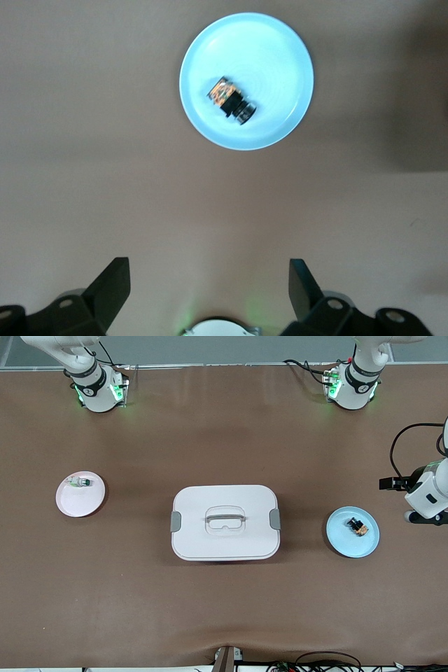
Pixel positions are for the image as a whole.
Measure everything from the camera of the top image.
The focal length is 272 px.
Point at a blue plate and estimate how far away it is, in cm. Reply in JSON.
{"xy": [280, 63], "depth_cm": 37.4}
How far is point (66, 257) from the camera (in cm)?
57.4
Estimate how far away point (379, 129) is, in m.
0.41
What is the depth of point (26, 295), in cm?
63.6
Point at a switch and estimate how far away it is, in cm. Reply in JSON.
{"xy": [231, 101], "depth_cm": 37.5}
